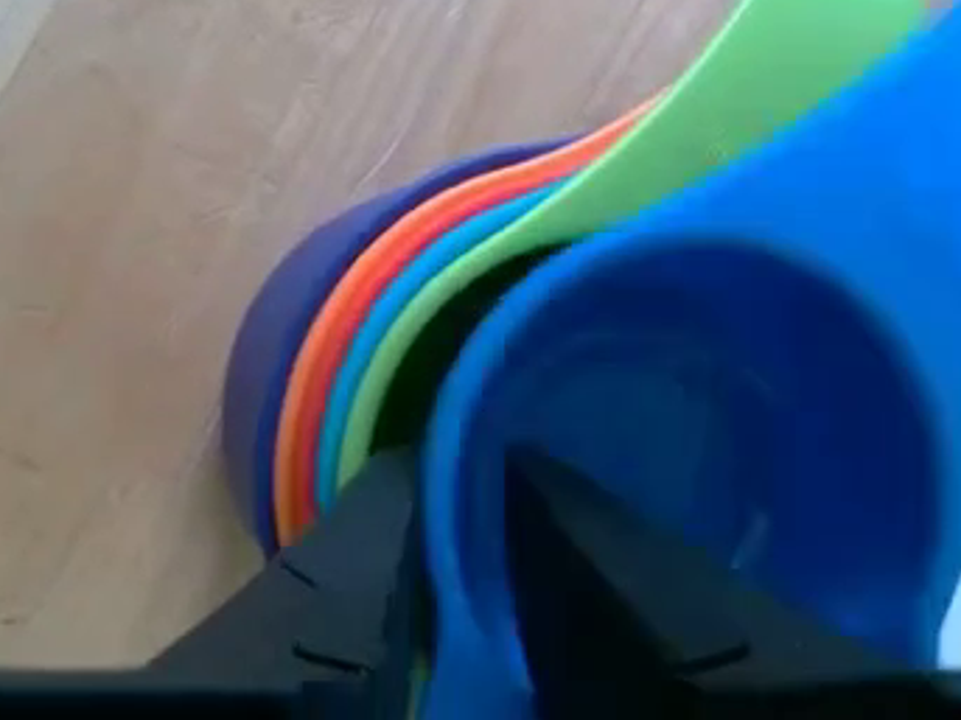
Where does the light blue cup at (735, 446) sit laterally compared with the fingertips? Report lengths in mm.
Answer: Something like 36 millimeters to the right.
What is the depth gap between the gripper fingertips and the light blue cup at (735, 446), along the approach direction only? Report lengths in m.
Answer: 0.008 meters from the fingertips.
